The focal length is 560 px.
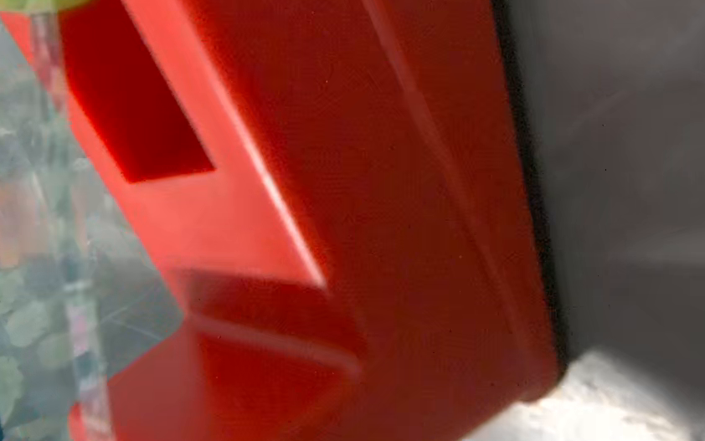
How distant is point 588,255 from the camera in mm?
96

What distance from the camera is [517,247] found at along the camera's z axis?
0.090 meters

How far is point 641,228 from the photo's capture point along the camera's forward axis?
88mm

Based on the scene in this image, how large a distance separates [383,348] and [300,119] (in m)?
0.031

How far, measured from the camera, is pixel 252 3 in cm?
6.2

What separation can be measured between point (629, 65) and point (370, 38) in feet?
0.132

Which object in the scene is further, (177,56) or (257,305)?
(257,305)

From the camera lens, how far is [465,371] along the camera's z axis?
0.086m

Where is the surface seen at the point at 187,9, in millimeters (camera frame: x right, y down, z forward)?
(-18, -22, 59)

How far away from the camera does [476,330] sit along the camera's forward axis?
0.087m

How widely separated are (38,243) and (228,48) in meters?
0.351

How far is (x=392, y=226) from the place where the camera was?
0.076m

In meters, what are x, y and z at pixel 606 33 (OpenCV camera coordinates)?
(0.039, -0.027, 0.083)

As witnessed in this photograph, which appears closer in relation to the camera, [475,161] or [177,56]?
[177,56]

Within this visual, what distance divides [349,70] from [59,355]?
0.385m

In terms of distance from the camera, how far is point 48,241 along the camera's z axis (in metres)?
0.341

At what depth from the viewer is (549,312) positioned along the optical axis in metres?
0.104

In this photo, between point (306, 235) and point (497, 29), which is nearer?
point (306, 235)

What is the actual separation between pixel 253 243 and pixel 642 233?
6.0 cm

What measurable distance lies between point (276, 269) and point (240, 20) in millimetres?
31

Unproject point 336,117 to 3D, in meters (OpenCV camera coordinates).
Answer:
(-0.002, -0.013, 0.070)
